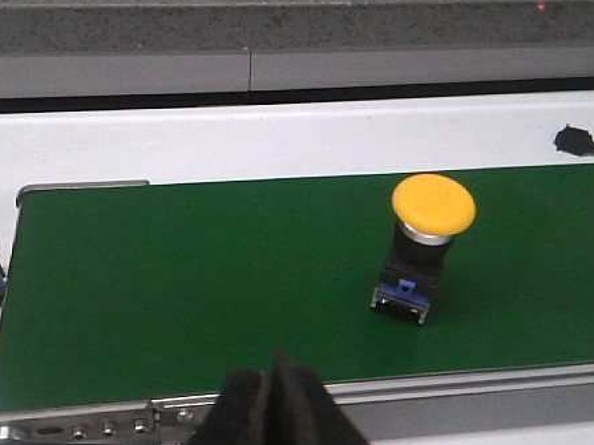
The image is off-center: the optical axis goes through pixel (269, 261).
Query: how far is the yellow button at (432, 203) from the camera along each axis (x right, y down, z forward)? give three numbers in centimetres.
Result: 7.6, -2.7, 30.6
